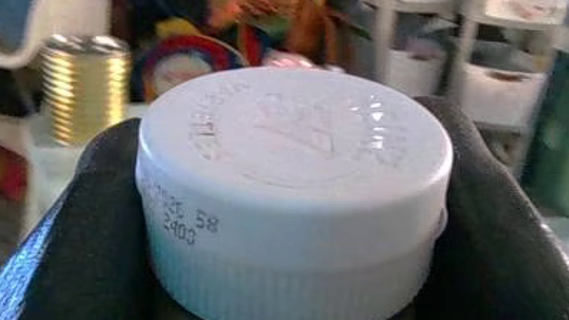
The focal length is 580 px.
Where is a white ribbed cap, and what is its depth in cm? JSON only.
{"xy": [293, 185], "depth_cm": 5.8}
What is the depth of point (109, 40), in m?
1.02
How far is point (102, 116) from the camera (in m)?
0.99
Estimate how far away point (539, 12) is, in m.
1.36
